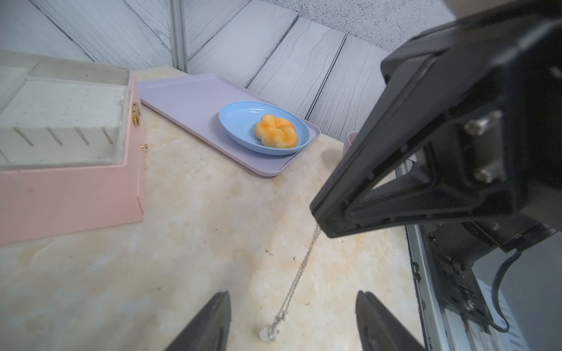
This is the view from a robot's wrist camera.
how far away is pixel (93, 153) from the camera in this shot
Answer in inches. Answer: Pixel (93, 153) sits about 8.0 in away.
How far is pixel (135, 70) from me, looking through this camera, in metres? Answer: About 0.487 m.
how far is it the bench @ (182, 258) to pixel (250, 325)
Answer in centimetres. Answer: ~9.4 cm
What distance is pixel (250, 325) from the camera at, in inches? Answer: Maybe 7.2 in.
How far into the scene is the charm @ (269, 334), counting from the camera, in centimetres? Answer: Roughly 18.4 cm.
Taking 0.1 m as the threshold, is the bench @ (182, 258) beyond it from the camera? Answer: Yes.
